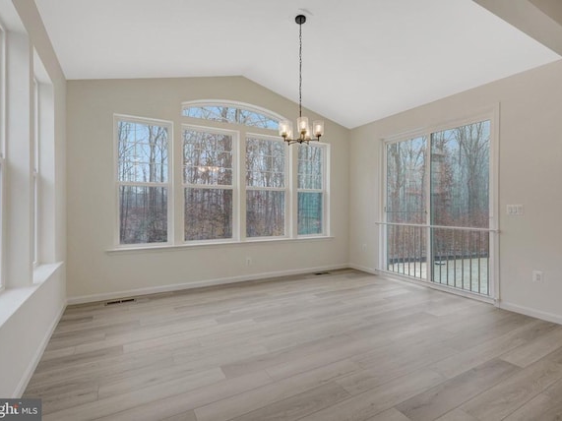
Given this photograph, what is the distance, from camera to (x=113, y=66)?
3657mm

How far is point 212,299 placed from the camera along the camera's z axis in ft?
12.8

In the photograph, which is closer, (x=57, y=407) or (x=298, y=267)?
(x=57, y=407)

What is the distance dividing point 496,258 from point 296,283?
8.73 feet

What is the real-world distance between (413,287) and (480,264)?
0.96 meters

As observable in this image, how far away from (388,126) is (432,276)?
2522 millimetres

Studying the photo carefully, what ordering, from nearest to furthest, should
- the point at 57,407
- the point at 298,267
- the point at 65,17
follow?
the point at 57,407 → the point at 65,17 → the point at 298,267

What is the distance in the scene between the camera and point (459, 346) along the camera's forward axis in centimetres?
256

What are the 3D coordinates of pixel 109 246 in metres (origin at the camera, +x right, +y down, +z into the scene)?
(-2.22, 0.47, 3.98)

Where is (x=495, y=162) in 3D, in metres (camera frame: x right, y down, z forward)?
(2.59, -0.57, 3.56)

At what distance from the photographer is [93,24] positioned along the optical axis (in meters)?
2.86

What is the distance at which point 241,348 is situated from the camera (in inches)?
102

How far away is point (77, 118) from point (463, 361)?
4.80 metres

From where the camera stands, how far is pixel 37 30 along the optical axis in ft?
8.41

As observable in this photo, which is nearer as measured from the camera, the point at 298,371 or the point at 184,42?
the point at 298,371

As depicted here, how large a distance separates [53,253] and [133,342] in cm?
135

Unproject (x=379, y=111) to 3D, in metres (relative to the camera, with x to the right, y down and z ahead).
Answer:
(1.64, -1.64, 4.96)

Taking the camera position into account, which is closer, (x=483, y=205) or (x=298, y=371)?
(x=298, y=371)

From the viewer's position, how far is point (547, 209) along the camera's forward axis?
10.2 ft

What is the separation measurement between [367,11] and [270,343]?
3.34 m

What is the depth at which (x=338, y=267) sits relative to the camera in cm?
576

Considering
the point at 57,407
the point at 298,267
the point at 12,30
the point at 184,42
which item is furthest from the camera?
the point at 298,267

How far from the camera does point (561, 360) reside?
2.32m
